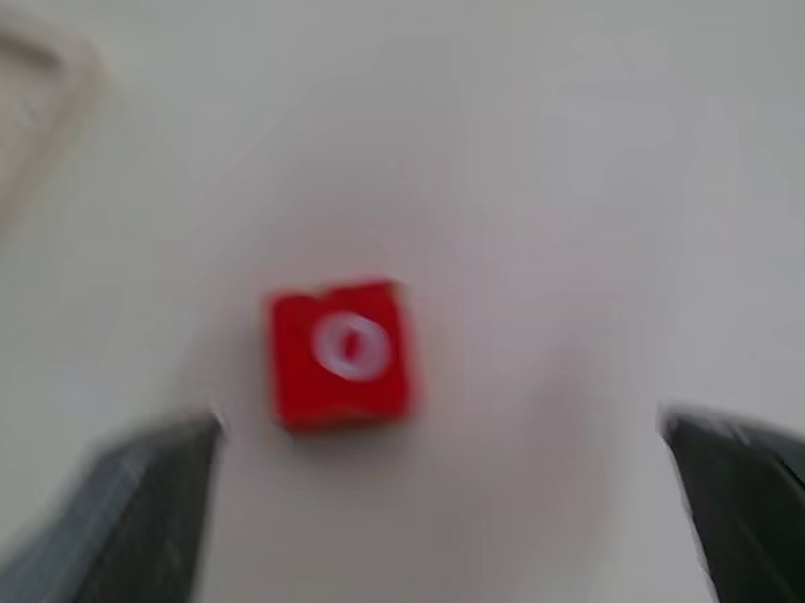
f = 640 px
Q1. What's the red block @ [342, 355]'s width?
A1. 3.0 cm

